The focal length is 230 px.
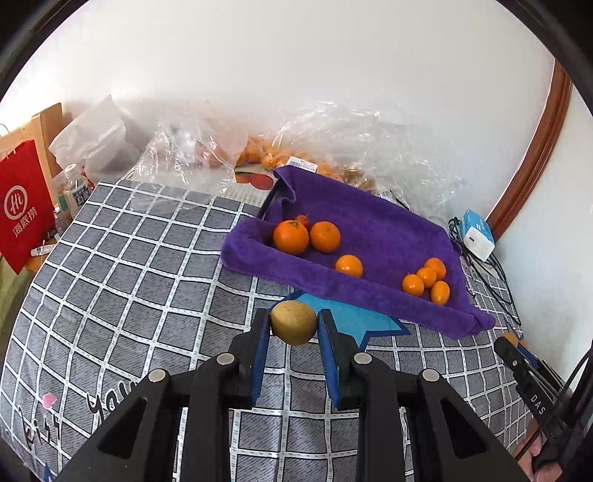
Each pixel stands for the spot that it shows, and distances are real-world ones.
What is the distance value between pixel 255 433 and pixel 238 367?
12.3cm

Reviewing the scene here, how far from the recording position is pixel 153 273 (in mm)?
215

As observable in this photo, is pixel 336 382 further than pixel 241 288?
No

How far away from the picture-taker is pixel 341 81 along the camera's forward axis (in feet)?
1.179

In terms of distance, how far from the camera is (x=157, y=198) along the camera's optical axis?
0.909 ft

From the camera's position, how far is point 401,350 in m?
0.230

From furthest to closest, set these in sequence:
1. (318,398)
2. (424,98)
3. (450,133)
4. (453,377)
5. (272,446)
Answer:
(450,133)
(424,98)
(453,377)
(318,398)
(272,446)

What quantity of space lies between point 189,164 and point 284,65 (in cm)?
28.9

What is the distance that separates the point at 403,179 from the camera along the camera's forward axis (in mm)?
430

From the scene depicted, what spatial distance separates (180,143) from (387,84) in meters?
0.427

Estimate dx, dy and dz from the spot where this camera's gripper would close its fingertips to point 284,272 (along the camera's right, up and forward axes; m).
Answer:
(-0.009, 0.019, 0.112)

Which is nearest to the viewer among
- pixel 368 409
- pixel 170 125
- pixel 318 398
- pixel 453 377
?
pixel 368 409

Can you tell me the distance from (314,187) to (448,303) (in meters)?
0.293

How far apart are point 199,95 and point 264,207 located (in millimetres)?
362

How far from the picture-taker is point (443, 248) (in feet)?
1.155

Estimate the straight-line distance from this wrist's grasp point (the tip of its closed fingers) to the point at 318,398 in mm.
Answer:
104

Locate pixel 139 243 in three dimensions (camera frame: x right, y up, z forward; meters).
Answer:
(-0.188, 0.017, 0.233)

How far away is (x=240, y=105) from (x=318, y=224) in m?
0.349

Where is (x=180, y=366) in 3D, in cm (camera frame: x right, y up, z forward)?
(-9.7, -9.4, 16.3)

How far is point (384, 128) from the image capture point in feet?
1.335

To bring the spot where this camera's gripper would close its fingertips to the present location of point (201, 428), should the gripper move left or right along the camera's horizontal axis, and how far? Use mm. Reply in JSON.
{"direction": "left", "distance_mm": 24}

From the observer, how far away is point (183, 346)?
17.6 cm

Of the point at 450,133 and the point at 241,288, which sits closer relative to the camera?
the point at 241,288

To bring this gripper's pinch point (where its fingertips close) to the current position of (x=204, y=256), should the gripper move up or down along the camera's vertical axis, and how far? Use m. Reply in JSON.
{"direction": "up", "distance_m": 0.036}

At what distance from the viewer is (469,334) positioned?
0.261 m

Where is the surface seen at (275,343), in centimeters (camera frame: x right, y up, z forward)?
(-1.7, -8.0, 20.4)

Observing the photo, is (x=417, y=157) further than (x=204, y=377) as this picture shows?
Yes
